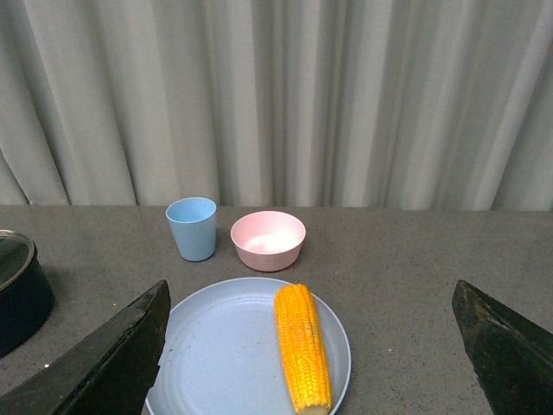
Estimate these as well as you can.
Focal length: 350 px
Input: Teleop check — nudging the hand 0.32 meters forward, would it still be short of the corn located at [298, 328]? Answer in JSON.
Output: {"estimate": false}
